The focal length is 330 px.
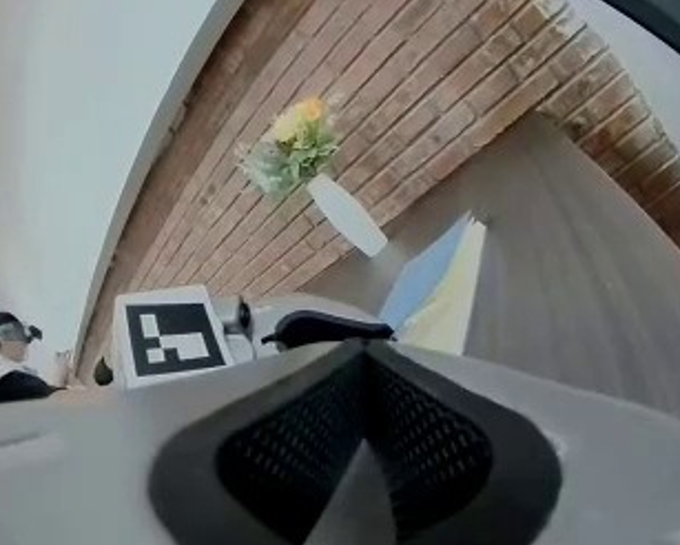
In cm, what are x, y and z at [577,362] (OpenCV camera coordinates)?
(13.1, 5.7, 16.9)

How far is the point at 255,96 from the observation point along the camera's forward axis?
2.621 feet

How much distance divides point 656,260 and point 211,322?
0.905ft

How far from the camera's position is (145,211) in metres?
1.260

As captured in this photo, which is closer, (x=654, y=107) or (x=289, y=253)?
(x=654, y=107)

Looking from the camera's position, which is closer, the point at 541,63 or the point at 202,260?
the point at 541,63

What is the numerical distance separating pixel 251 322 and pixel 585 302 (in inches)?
9.13

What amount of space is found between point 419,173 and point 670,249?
25.24 inches

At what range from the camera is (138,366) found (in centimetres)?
17.4

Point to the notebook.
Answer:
(437, 278)

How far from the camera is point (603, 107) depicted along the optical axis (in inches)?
20.01

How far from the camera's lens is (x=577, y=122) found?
1.801 feet

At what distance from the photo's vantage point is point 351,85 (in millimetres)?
690

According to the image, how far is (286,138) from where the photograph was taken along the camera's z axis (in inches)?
24.51

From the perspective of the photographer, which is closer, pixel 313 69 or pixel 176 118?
pixel 313 69

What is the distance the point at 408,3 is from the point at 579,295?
665mm

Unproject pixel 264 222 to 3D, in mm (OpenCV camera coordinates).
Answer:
(-234, -148, 1028)

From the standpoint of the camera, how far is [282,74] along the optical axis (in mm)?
736
